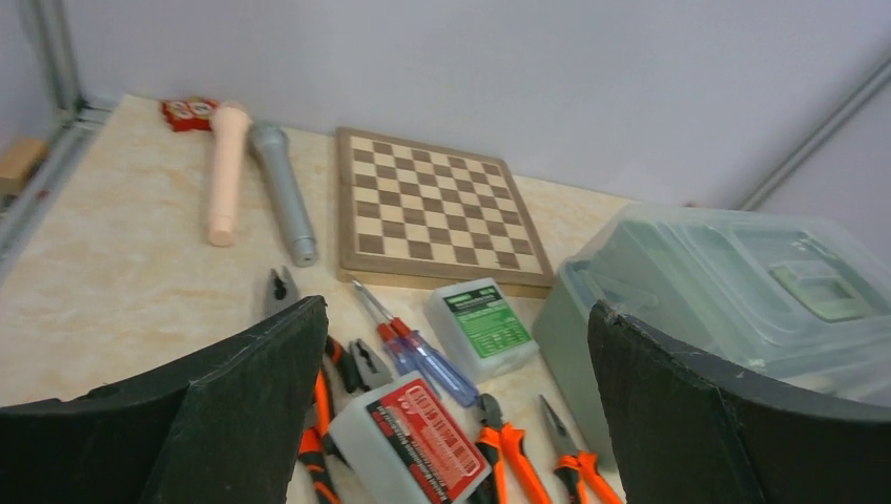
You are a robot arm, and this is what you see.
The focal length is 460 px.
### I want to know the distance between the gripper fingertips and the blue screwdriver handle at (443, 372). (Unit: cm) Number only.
33.0

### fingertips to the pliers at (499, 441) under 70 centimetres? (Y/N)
Y.

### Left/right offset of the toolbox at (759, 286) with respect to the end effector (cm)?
28.1 right

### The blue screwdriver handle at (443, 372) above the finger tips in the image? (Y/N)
N.

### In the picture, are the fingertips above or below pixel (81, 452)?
Above.

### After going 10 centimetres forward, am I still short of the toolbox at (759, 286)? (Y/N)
Y.

